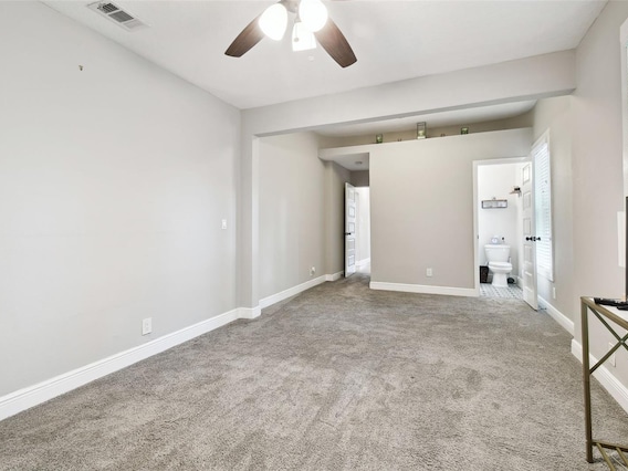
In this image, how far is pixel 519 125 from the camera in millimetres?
4647

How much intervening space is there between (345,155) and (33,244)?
4666 millimetres

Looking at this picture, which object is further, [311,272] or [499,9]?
[311,272]

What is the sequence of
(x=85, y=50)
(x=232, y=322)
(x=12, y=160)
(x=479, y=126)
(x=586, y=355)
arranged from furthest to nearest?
(x=479, y=126) → (x=232, y=322) → (x=85, y=50) → (x=12, y=160) → (x=586, y=355)

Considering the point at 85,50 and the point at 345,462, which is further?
the point at 85,50

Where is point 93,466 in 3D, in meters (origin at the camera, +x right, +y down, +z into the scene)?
(-1.02, 1.07, 1.42)

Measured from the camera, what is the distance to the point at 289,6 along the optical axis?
179cm

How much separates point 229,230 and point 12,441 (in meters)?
2.37

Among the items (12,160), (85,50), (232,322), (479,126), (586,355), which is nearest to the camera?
(586,355)

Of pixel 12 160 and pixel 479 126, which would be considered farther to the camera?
pixel 479 126

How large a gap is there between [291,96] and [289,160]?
4.97 ft

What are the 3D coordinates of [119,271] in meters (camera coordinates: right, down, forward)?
(-1.54, 0.29, 2.43)

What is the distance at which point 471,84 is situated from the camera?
2696 millimetres

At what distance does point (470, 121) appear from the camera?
16.0 feet

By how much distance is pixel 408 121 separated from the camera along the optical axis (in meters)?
4.81

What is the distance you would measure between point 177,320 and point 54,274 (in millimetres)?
1127

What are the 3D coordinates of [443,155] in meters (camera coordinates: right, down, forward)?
(2.10, -1.29, 4.72)

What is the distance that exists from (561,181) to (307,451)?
341 cm

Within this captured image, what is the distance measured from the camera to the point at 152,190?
2.68 m

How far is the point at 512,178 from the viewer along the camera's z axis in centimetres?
580

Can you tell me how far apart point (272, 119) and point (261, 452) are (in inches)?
127

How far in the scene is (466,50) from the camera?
2.42m

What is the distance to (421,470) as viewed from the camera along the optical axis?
1309 millimetres
